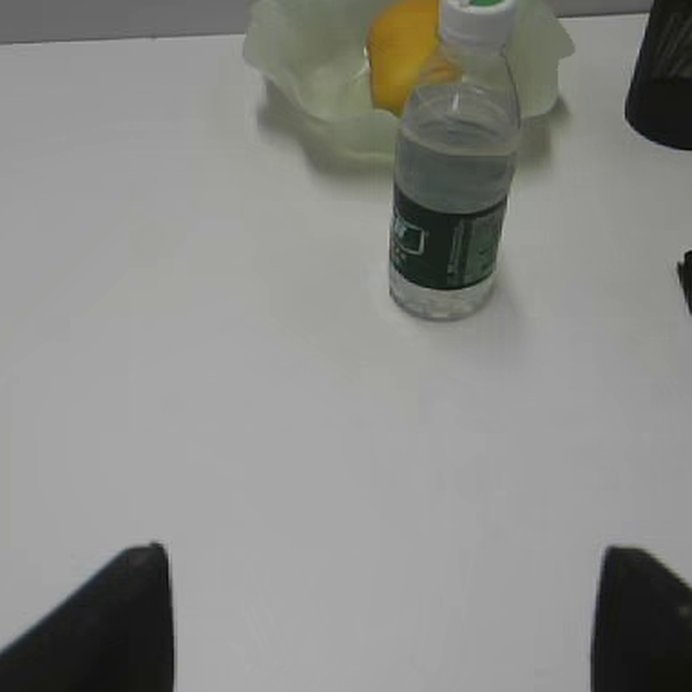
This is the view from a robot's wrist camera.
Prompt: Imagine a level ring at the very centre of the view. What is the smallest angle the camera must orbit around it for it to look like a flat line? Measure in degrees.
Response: 48

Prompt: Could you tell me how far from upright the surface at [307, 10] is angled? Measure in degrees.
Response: 40

